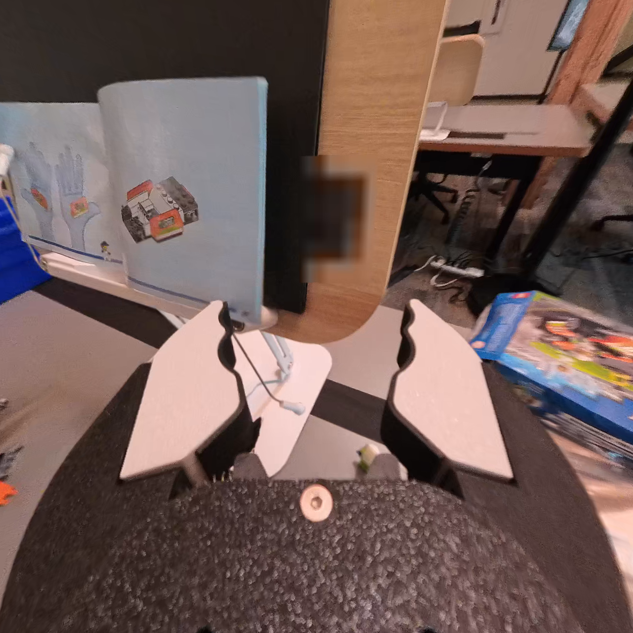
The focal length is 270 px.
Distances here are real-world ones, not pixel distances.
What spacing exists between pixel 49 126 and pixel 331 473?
344mm

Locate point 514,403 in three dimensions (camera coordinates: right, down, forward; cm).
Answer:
(5.5, 2.4, 7.3)

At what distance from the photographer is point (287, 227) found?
0.138 m

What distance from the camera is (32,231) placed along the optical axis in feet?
0.741

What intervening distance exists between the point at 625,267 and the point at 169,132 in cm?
224.4

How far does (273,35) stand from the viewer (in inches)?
4.39

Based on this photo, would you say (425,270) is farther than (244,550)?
Yes

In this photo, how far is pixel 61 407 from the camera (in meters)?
0.316

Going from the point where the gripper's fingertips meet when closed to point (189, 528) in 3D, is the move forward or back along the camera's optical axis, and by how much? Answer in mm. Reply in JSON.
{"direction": "back", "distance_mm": 98}

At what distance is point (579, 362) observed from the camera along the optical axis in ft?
0.851

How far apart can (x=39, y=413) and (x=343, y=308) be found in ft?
1.297

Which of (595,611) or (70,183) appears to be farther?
(70,183)

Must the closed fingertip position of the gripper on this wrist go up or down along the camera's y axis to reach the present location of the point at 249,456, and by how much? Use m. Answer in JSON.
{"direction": "down", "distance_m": 0.040}

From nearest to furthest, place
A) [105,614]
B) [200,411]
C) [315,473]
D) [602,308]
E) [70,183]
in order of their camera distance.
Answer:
[105,614], [200,411], [70,183], [315,473], [602,308]

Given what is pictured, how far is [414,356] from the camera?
0.294 ft

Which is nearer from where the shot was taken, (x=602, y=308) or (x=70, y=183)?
(x=70, y=183)

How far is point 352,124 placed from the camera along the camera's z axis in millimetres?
113

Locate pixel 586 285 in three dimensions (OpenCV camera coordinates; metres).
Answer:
(1.423, -0.166, 1.399)

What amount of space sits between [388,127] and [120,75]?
15.1cm

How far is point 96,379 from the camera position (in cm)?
34.1

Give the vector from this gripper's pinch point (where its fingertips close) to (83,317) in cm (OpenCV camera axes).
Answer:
(-37.3, 1.0, 28.1)

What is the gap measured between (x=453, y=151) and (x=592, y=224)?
137.9cm

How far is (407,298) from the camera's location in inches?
56.26

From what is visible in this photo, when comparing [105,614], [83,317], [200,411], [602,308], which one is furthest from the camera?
[602,308]

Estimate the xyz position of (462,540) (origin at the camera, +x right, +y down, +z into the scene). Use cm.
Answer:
(2.5, 3.8, 4.5)

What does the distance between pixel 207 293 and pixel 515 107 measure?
201.2 cm

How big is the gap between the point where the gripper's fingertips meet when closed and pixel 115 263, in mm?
158
